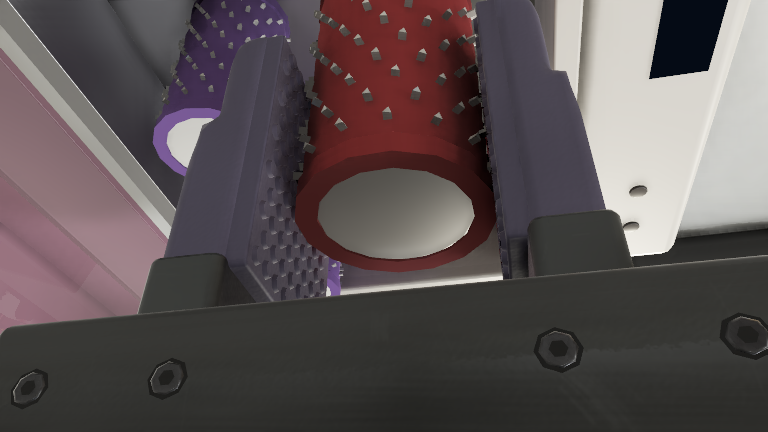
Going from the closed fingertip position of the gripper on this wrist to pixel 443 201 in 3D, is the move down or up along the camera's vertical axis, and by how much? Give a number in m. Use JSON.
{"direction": "down", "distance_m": 0.024}

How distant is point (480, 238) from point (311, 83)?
4.8 cm

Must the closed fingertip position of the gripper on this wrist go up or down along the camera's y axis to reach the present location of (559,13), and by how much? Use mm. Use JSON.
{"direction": "up", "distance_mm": 31}

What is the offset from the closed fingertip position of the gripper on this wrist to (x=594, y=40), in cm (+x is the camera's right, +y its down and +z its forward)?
(6.2, -2.7, 5.7)

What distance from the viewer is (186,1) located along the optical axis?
218mm

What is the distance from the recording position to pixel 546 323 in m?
0.064

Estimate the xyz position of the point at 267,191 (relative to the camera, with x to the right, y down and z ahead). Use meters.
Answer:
(-0.019, -0.004, 0.098)

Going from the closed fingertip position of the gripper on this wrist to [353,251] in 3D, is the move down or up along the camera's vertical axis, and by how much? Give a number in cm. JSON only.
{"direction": "down", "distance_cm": 3.3}

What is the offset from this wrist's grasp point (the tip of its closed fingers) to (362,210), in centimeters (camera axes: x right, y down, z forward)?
(-0.6, 2.5, -2.2)

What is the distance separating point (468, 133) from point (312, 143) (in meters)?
0.027

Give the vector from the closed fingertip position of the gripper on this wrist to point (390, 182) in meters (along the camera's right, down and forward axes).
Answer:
(-0.001, 0.021, -0.028)

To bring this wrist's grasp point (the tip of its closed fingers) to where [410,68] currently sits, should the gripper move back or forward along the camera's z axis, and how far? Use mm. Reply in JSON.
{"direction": "back", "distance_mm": 22}

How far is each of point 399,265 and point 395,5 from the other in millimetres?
50

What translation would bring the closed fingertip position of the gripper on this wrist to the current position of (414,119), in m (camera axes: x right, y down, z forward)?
(0.002, 0.010, -0.030)

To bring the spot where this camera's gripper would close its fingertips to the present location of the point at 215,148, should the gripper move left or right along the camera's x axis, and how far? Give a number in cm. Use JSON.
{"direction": "left", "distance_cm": 3.0}

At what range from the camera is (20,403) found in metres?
0.071

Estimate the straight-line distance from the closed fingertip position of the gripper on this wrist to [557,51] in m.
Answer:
0.077

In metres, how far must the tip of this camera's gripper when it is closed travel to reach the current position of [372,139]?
0.036

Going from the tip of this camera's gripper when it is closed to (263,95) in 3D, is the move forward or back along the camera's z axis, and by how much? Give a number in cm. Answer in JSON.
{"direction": "back", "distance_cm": 2.2}

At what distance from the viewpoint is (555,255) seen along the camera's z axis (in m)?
0.074
